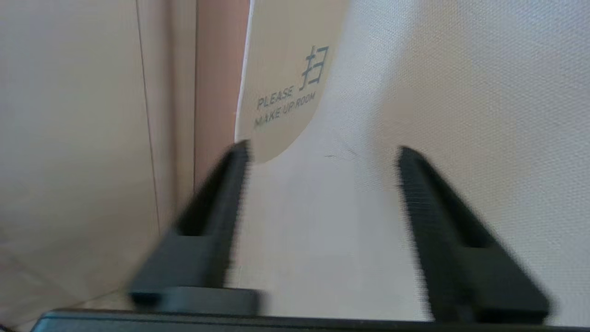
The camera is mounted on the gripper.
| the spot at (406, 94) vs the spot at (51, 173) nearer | The spot at (406, 94) |
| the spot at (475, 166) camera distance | 5.6 inches |
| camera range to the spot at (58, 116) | 20.4 inches |
